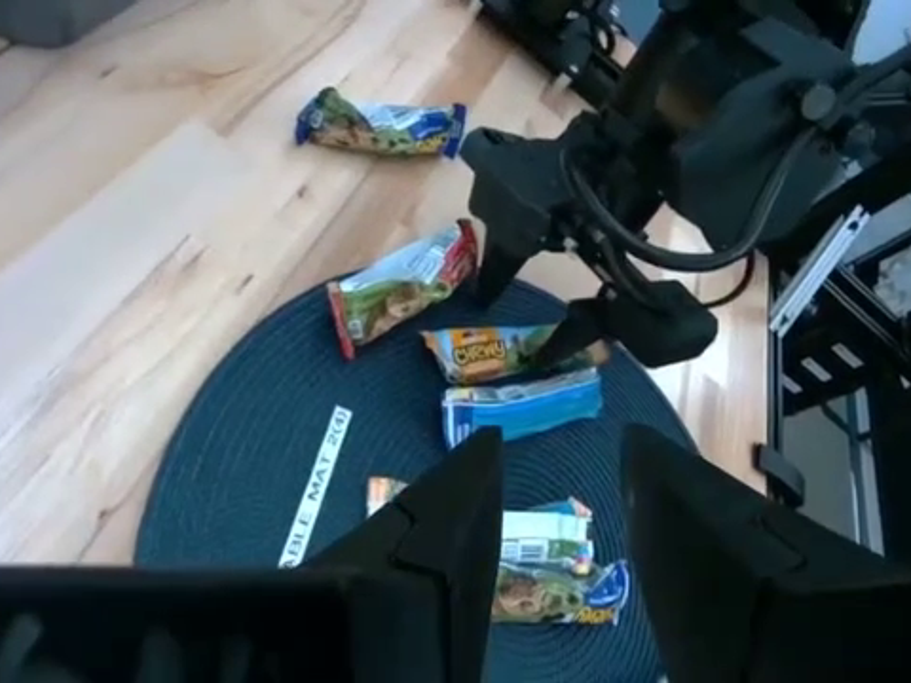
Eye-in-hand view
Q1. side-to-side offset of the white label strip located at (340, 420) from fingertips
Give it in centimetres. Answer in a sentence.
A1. The horizontal offset in the image from the tool tip to the white label strip located at (340, 420) is 10.0 centimeters to the left.

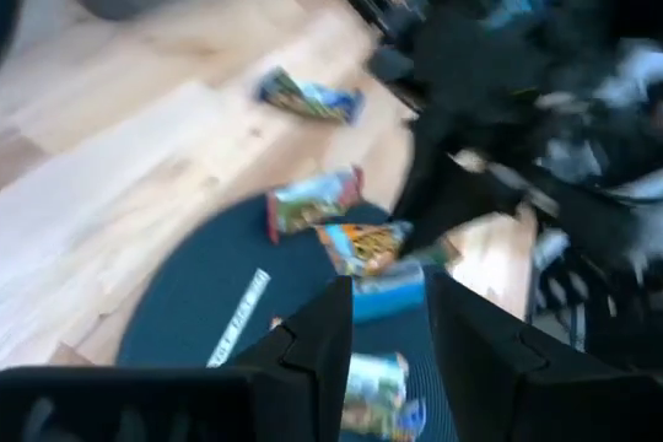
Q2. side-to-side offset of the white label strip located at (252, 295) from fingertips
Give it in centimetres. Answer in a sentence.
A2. The horizontal offset in the image from the tool tip to the white label strip located at (252, 295) is 9.5 centimeters to the left.

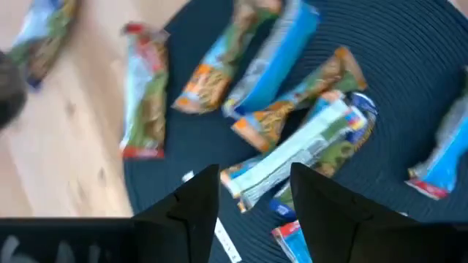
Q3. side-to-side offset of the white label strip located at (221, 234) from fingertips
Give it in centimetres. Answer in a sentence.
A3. The horizontal offset in the image from the tool tip to the white label strip located at (221, 234) is 2.3 centimeters to the left.

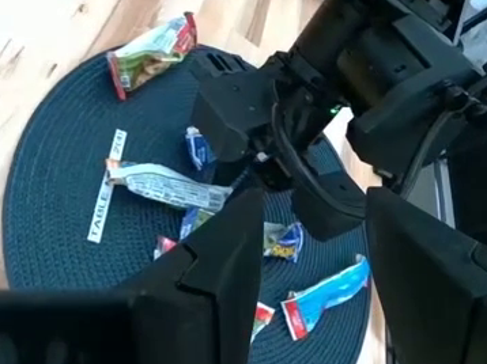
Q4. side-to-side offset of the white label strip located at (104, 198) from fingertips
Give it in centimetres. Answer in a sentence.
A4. The horizontal offset in the image from the tool tip to the white label strip located at (104, 198) is 14.4 centimeters to the left.

